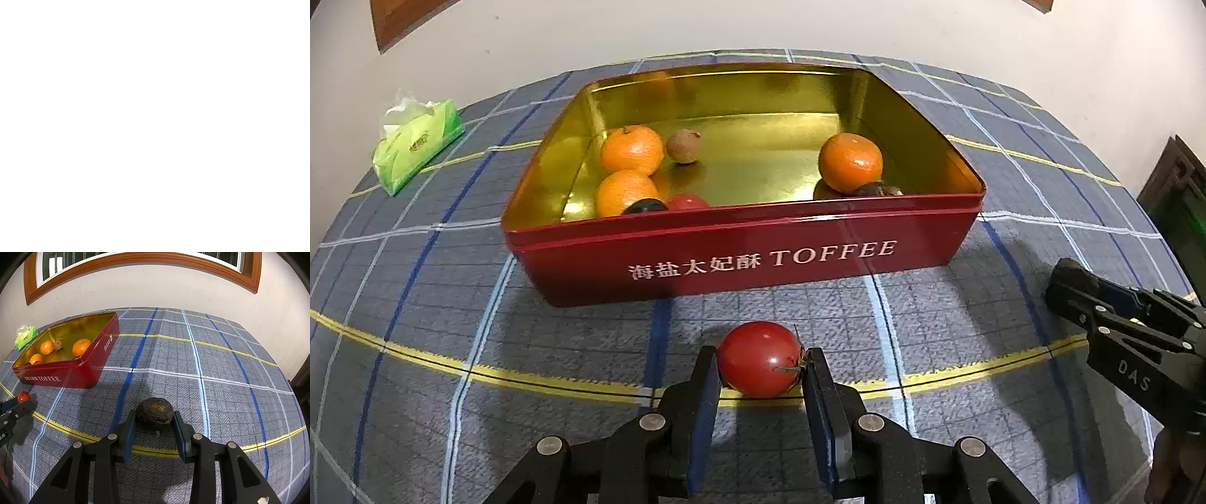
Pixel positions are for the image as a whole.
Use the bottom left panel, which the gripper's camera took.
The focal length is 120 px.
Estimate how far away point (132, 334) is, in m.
0.252
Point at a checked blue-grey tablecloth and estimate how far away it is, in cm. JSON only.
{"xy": [213, 360], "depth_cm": 20.3}
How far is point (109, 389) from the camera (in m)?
0.152
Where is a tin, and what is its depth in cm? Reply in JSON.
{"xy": [58, 378], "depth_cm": 13.3}
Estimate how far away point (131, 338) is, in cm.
23.9
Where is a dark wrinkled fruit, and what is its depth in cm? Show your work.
Location: (154, 412)
Edges: (141, 400), (170, 424)
Size in pixels = √((170 - 141)² + (424 - 400)²) = 38 px
Physical size ≈ 3.6 cm
Depth = focal length × physical size / size in pixels = 120 × 3.6 / 38 = 11.4 cm
